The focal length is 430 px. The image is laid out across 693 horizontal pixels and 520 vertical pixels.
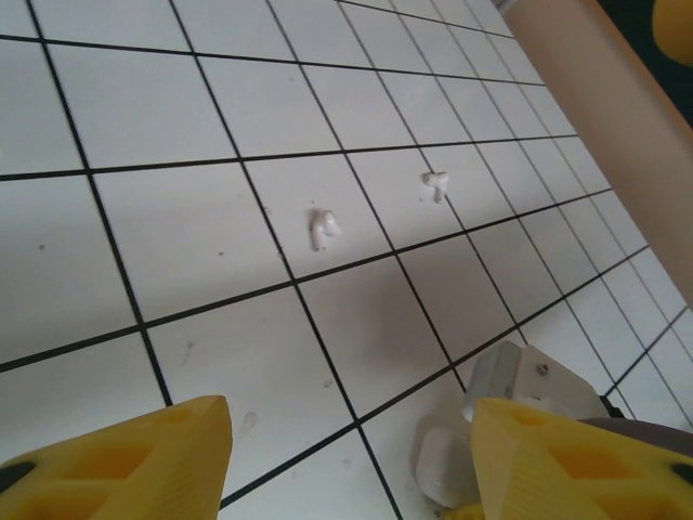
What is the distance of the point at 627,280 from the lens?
55.0cm

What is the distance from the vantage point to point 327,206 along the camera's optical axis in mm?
337

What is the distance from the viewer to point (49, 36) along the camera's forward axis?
276 millimetres

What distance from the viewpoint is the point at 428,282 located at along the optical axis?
1.176ft

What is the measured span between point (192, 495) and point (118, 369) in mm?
172

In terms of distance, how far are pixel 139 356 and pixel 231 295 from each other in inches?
2.48

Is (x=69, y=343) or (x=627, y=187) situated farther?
(x=627, y=187)

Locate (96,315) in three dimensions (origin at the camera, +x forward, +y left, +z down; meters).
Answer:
(0.222, 0.129, 0.028)

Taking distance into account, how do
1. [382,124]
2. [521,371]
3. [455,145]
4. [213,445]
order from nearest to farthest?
1. [213,445]
2. [521,371]
3. [382,124]
4. [455,145]

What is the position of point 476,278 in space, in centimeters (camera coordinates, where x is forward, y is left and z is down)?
(39.3, -12.2, 1.5)

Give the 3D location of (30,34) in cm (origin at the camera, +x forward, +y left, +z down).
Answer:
(27.0, 19.9, -14.5)

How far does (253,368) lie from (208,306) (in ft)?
0.151

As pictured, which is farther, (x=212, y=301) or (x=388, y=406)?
(x=388, y=406)

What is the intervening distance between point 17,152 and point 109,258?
7.8 centimetres

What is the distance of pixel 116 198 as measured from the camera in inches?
9.96

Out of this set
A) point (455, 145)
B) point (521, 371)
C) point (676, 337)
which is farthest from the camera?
point (676, 337)

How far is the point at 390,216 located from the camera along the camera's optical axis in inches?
14.53

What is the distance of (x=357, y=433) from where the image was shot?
268 millimetres

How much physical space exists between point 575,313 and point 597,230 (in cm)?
17.3

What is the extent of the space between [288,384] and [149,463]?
0.200m

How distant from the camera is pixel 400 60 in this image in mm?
491

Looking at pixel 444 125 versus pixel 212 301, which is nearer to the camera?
pixel 212 301

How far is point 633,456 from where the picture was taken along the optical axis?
65 millimetres
